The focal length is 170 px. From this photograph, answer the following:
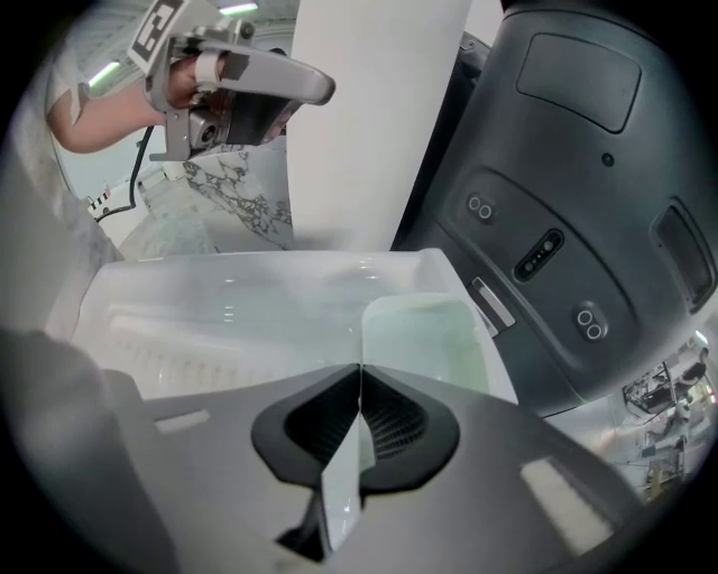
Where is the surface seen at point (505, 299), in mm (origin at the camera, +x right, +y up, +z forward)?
(232, -27, 226)

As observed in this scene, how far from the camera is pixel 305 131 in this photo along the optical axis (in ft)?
0.656

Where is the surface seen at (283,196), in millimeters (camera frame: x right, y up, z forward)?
(-247, 272, 468)

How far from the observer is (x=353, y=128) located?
20.9 cm

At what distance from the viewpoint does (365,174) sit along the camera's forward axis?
0.900 ft

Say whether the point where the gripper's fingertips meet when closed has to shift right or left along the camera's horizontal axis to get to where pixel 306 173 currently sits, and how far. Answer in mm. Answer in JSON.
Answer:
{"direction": "left", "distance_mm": 88}

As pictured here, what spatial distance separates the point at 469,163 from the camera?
0.226 metres

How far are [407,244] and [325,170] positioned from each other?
0.921 ft

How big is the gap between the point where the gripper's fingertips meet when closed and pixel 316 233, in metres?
0.309

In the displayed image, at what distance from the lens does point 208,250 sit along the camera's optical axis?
1.702 feet

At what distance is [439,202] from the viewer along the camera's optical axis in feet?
1.041

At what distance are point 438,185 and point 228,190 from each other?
0.591 meters

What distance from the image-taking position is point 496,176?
0.626ft

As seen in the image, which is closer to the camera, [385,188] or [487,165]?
[487,165]

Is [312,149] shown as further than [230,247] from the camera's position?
No

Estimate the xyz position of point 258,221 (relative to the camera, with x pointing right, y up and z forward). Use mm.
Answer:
(-345, 207, 494)

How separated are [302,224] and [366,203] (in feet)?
0.451

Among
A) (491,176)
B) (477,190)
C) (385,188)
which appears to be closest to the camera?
(491,176)

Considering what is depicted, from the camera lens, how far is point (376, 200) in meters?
0.319

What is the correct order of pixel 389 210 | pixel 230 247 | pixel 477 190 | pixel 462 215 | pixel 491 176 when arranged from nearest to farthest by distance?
pixel 491 176, pixel 477 190, pixel 462 215, pixel 389 210, pixel 230 247

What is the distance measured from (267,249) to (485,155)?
26.23 inches

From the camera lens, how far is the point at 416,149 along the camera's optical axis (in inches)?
9.79

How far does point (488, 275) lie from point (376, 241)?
0.837 feet

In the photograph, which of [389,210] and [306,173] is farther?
[389,210]

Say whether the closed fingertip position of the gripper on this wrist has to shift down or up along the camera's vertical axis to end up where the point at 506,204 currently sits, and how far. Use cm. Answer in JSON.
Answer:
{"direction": "up", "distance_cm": 16.9}

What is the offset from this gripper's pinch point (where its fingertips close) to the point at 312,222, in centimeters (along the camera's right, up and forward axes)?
(-9.5, 17.8, 22.3)

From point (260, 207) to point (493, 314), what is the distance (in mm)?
665
